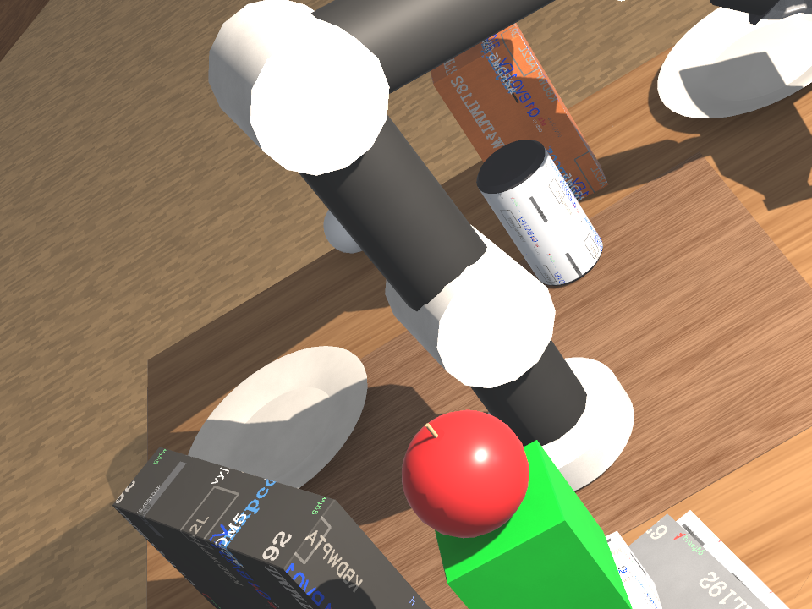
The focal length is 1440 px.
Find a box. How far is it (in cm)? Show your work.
Position in the image: (515, 106)
Edges: (477, 152), (562, 102)
Span in pixels = sqrt((562 - 477)^2 + (152 - 102)^2) = 99 px
Actual span ≈ 8.9 cm
Depth = focal length * actual span / span in pixels = 1440 * 8.9 / 99 = 129.5 cm
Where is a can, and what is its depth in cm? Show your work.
Position in the image: (540, 212)
Edges: (498, 149), (582, 276)
Span in pixels = sqrt((582 - 498)^2 + (276 - 149)^2) = 152 px
Actual span ≈ 13.3 cm
Depth = focal length * actual span / span in pixels = 1440 * 13.3 / 152 = 126.0 cm
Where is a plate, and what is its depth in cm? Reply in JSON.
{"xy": [287, 416], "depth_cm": 135.2}
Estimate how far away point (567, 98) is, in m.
2.867
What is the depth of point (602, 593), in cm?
84.1
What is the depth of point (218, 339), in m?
1.532
